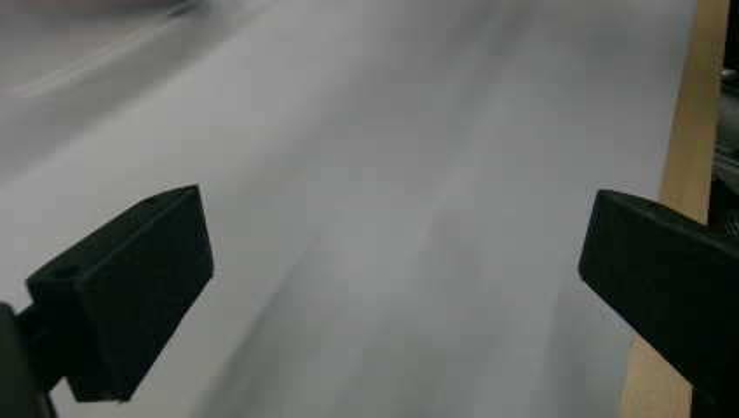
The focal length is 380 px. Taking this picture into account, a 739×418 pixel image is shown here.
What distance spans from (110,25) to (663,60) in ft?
1.012

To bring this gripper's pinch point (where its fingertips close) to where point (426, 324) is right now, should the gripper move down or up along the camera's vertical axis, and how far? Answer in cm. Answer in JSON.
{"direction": "down", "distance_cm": 3.7}

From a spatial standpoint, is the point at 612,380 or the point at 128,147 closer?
the point at 612,380

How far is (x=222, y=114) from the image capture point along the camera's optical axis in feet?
0.571

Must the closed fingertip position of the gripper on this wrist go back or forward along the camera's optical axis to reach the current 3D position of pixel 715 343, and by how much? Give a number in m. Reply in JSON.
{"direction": "back", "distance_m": 0.048}

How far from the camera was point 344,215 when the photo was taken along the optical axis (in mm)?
149

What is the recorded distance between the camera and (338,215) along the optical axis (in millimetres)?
149

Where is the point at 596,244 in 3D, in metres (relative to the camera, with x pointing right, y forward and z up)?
(0.052, 0.085, -0.008)

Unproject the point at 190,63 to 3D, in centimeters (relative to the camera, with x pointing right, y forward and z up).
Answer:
(-9.1, 19.1, 7.4)

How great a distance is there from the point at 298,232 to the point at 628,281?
104mm

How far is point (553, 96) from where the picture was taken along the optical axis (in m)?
0.200

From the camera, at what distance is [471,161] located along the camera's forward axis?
0.170 metres

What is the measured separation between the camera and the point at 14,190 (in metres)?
0.144

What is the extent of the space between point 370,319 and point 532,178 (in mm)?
97

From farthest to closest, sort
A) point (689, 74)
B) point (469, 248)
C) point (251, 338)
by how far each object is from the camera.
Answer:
point (689, 74) > point (469, 248) > point (251, 338)

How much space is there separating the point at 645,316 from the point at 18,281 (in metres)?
0.179

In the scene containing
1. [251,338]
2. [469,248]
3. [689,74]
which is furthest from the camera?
[689,74]

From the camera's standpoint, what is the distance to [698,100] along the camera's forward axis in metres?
0.213

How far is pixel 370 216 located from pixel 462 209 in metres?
0.038

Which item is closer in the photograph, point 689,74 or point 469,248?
point 469,248

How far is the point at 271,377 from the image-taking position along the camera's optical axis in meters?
0.114

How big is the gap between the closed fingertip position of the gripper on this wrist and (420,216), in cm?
4.1

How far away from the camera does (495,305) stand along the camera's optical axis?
13.3 centimetres

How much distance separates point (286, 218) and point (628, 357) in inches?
5.09

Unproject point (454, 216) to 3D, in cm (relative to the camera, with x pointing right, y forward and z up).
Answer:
(3.4, 15.3, -0.3)

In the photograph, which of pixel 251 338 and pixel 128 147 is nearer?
pixel 251 338

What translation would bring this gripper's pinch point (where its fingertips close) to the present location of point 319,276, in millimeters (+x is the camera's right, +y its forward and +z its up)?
(-27, 22, -22)
